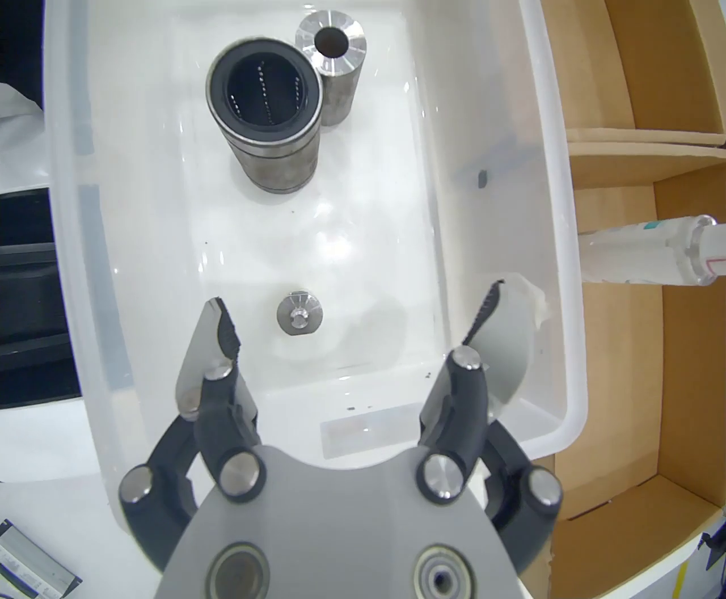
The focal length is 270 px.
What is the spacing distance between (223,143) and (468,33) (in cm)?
16.2

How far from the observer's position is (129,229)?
171 millimetres

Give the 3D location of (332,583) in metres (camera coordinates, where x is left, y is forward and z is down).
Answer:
(0.003, 0.042, 0.050)

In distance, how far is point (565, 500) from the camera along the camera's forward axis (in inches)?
9.21

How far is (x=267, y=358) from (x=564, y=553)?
0.309 meters

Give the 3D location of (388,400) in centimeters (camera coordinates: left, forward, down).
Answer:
(-2.6, 20.5, 8.5)

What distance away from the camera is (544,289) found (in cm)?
12.1

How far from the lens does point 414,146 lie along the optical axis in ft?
0.654

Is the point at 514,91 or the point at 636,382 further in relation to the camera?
the point at 636,382

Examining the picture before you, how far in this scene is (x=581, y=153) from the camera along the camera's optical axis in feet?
0.473

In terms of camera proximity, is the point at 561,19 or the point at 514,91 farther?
the point at 561,19

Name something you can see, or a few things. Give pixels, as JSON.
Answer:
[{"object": "clear bin", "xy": [544, 169]}, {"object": "small steel stud", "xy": [298, 312]}]

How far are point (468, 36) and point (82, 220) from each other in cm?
20.4

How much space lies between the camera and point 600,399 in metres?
0.233

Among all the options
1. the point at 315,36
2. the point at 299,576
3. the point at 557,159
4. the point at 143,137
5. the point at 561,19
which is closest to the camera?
the point at 299,576

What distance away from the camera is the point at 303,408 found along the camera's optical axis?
0.641 ft

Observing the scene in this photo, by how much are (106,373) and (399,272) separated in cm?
16.9

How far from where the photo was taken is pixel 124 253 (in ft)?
0.560
